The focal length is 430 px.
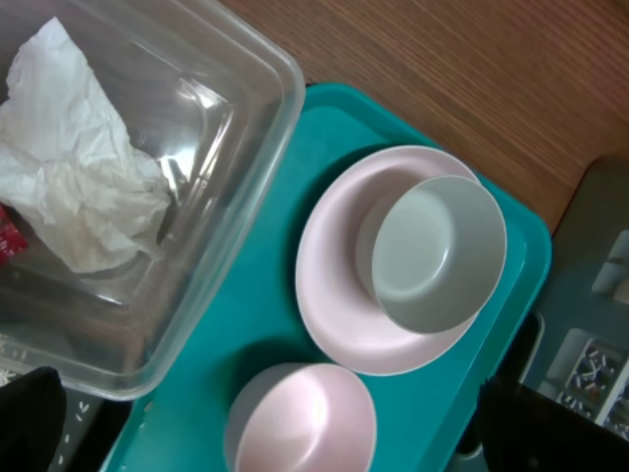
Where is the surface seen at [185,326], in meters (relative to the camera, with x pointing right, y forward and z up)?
(-0.063, 0.207, -0.044)

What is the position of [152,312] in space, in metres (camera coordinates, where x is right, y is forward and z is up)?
(-0.113, 0.292, -0.054)

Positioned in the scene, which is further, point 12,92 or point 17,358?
point 12,92

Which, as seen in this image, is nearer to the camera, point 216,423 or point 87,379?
point 87,379

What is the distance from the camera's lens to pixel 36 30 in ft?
0.785

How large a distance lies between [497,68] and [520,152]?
7.9cm

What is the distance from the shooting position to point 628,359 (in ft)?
1.164

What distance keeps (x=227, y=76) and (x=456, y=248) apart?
0.234 meters

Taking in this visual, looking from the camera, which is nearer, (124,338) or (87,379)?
(87,379)

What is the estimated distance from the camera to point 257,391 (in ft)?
1.029

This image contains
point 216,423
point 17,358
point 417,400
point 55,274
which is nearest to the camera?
point 17,358

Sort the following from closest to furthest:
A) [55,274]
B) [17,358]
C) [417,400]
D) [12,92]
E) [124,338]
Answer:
[17,358] → [12,92] → [55,274] → [124,338] → [417,400]

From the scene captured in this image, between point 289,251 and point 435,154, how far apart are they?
134mm

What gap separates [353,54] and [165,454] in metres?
0.336

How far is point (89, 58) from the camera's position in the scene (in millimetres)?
252

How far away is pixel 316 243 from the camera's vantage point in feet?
1.072

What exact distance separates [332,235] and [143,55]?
18.0 cm

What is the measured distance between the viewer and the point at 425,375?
1.350 feet

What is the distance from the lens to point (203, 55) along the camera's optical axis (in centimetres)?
27.4

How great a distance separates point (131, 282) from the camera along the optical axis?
0.287 metres

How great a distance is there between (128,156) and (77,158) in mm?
28

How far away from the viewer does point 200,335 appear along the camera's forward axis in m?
0.316

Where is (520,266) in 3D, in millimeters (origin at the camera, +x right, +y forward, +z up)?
(195, 430, -29)
